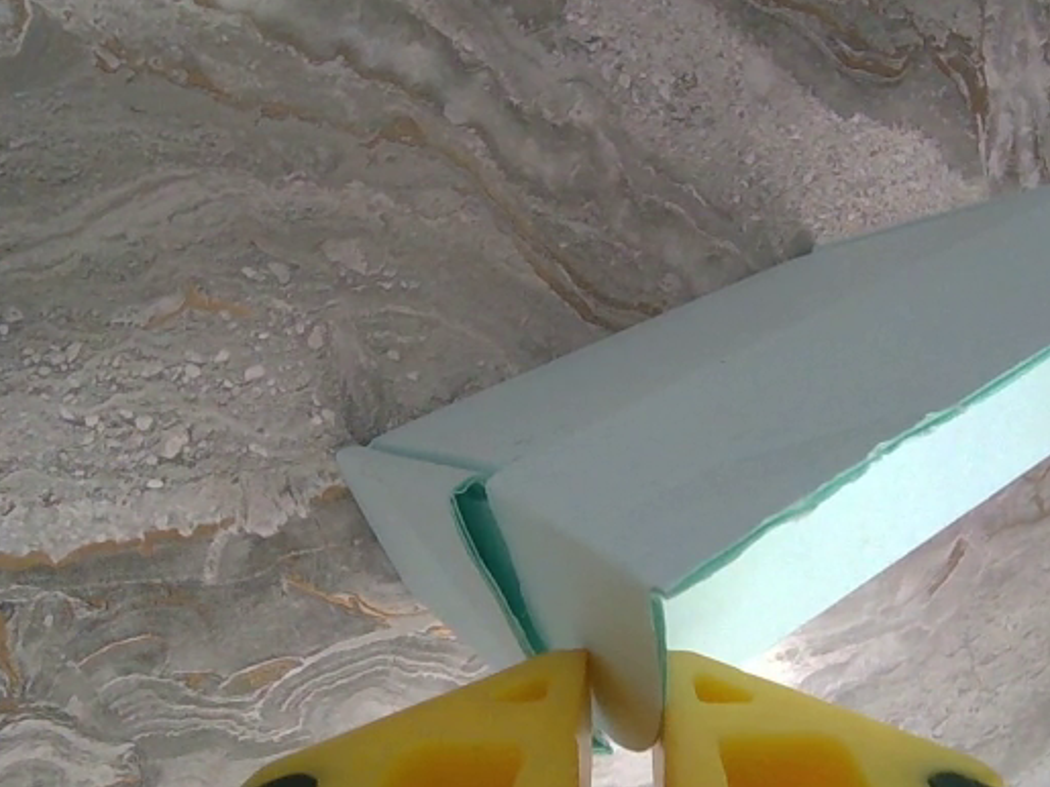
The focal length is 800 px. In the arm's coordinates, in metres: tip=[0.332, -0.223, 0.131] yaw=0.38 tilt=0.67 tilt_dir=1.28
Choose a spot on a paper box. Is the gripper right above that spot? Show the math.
Paper box: at (822, 416)
Spot straight below the gripper: (546, 651)
Offset right in the image ≈ 0.029 m
Offset up in the image ≈ 0.034 m
Image right, in the arm's axes = (cos(yaw), sin(yaw)) = (cos(0.38), sin(0.38)) = (0.929, 0.371)
Image up, in the arm's axes = (-sin(yaw), cos(yaw)) = (-0.371, 0.929)
Move = offset right × image right + offset up × image up = 0.029 × (0.929, 0.371) + 0.034 × (-0.371, 0.929) = (0.014, 0.042) m
Target = tip + move = (0.332, -0.223) + (0.014, 0.042) = (0.346, -0.181) m
Distance to move = √(0.014² + 0.042²) = 0.044 m
Lined up (within 0.02 m)? 0.044 ≥ 0.02, so no
